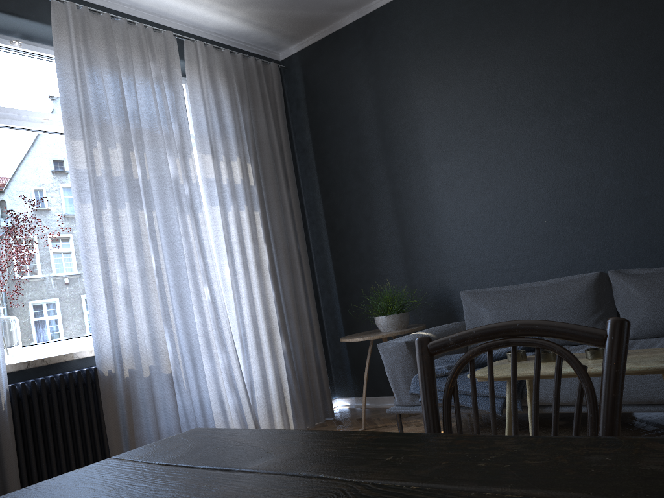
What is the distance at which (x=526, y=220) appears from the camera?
12.0ft

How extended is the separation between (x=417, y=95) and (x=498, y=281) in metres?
1.43

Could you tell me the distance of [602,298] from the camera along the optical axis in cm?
312

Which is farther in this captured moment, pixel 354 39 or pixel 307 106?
pixel 307 106

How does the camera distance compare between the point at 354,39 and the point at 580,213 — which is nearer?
the point at 580,213

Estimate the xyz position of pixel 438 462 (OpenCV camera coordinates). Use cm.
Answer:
(10, 20, 56)

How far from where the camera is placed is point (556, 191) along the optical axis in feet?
11.6

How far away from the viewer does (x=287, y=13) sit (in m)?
4.22

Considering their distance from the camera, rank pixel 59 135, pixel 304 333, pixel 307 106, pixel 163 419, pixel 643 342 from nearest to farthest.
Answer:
pixel 643 342, pixel 163 419, pixel 59 135, pixel 304 333, pixel 307 106

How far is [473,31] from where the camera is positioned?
381cm

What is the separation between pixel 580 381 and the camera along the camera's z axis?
0.78 metres

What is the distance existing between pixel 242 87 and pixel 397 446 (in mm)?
3913

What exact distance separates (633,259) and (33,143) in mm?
3532

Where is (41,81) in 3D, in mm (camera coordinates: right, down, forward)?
(-1748, -1065, 3463)

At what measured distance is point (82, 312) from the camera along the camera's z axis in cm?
341

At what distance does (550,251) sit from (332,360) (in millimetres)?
1969

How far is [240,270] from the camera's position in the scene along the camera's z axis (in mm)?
3855

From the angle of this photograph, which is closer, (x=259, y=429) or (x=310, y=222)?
(x=259, y=429)

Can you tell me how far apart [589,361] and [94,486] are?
1671 millimetres

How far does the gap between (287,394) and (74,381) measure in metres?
1.47

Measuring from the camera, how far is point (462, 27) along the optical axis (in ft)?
12.6

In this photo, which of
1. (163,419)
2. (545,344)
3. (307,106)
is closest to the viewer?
(545,344)

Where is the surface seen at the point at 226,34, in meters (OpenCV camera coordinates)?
(-0.80, -1.70, 4.37)
